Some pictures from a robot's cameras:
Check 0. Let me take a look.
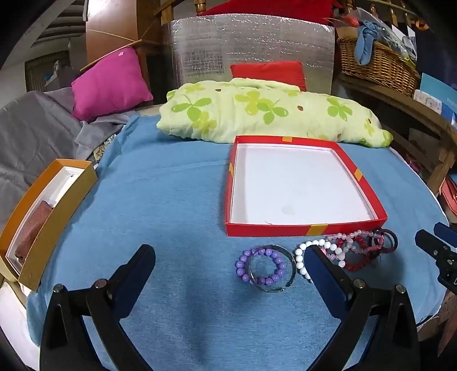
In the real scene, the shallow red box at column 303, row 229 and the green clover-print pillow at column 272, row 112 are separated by 35.4cm, point to point.
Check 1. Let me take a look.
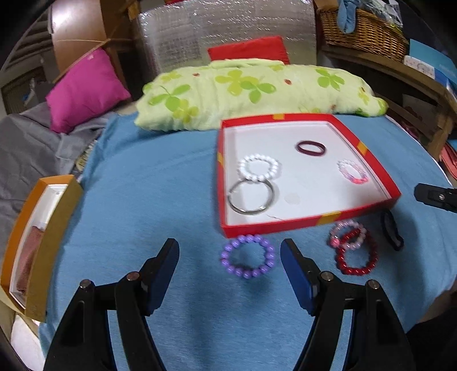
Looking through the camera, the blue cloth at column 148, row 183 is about 30.2cm away.
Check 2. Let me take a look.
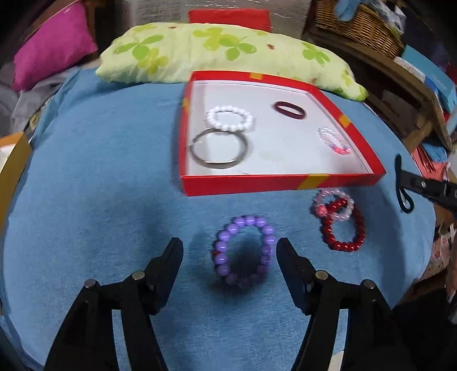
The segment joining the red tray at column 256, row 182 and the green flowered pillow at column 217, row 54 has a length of 33.4cm.
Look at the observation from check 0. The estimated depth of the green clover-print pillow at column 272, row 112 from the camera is 43.3cm.
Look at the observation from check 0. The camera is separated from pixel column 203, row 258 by 21.6cm.
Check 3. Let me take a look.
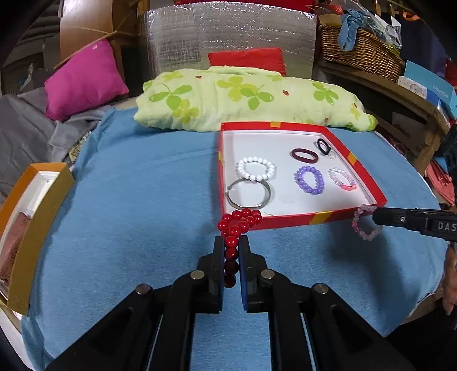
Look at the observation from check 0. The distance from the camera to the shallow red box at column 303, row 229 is 21.5cm.
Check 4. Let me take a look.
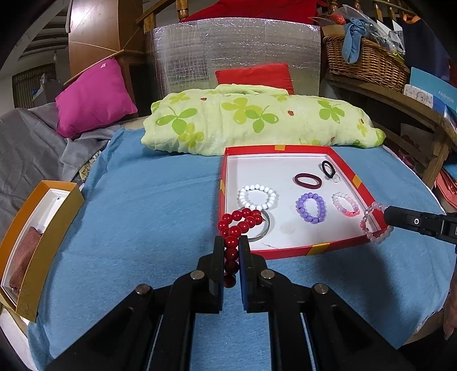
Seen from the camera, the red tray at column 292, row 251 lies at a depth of 19.5cm.
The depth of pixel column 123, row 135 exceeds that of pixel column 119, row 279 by 32.3cm.
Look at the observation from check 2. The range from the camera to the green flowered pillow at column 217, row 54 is 29.1cm.
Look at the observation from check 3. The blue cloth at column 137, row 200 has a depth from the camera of 25.8cm.
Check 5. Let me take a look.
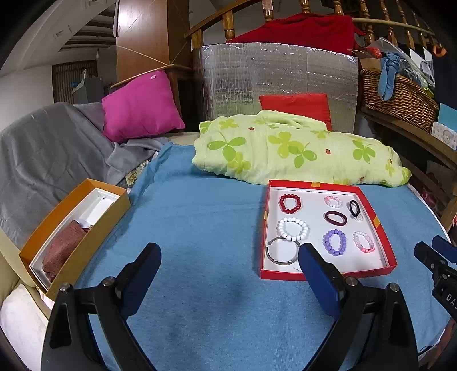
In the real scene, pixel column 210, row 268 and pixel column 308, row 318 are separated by 18.2cm, point to point.
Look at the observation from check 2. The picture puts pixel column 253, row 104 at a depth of 25.3cm.
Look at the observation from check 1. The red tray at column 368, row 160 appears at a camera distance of 23.5cm.
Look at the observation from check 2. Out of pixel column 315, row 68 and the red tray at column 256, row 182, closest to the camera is the red tray at column 256, row 182.
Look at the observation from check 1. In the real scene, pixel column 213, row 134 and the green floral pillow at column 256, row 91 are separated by 15.9cm, point to point.
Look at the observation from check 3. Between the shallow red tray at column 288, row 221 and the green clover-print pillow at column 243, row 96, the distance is 35.4cm.
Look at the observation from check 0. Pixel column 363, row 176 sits 27.0cm from the camera.
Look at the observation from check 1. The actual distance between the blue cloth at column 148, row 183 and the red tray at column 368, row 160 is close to 40.6cm.
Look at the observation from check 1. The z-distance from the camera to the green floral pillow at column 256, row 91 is 37.6cm.
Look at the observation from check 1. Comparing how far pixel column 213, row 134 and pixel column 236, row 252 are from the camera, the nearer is pixel column 236, row 252.
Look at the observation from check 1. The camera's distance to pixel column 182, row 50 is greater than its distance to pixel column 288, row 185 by 45.1cm.
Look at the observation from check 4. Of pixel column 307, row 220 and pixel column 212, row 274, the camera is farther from pixel column 307, row 220.
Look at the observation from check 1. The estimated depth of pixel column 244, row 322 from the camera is 14.1cm.
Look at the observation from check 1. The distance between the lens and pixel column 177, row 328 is 14.1cm.
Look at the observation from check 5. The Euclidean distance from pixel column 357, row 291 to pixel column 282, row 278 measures 21.2cm.
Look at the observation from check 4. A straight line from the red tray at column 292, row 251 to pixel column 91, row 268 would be 30.8cm long.
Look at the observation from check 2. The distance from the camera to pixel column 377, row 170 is 18.6cm.
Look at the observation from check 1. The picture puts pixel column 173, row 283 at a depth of 17.6cm.
